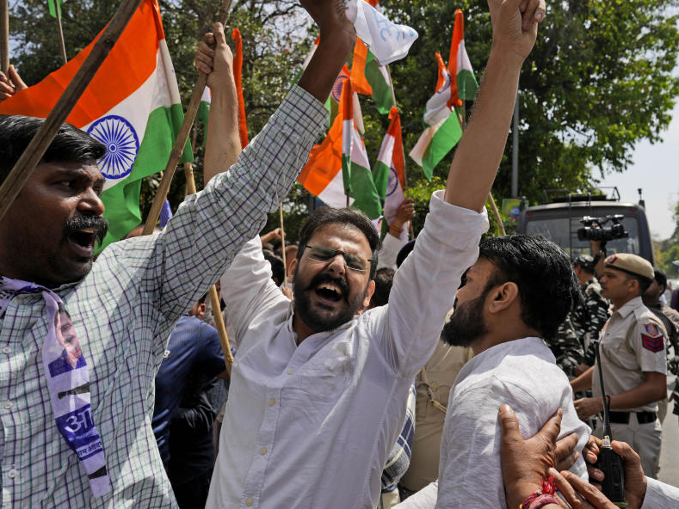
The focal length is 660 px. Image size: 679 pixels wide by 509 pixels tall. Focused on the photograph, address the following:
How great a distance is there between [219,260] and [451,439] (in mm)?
736

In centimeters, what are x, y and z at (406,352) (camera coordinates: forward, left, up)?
(201, -21, -30)

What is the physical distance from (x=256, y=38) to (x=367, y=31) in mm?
8623

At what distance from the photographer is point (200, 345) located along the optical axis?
323cm

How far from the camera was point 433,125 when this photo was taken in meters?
6.02

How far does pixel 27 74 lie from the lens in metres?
13.7

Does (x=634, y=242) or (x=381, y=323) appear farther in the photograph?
(x=634, y=242)

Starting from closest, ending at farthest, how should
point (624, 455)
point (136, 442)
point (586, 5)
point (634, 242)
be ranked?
point (136, 442)
point (624, 455)
point (634, 242)
point (586, 5)

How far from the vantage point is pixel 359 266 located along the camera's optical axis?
2351mm

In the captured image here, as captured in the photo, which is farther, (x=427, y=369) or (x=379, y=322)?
(x=427, y=369)

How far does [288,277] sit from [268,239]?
58.5 inches

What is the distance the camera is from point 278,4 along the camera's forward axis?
42.1 ft

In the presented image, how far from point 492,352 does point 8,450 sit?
126 centimetres

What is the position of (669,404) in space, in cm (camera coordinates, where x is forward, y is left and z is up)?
(1147, -581, -264)

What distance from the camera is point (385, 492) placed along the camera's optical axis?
108 inches

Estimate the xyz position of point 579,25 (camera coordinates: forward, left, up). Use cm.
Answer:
(1788, -659, 630)

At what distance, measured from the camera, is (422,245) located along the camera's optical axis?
1.85 metres

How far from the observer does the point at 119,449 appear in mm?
1467

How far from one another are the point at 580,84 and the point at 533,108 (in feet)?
5.12

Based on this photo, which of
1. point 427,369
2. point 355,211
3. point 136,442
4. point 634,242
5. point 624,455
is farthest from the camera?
point 634,242

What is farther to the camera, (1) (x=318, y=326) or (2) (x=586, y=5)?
(2) (x=586, y=5)

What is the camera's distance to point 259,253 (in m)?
2.55

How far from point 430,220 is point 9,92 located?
1.88 m
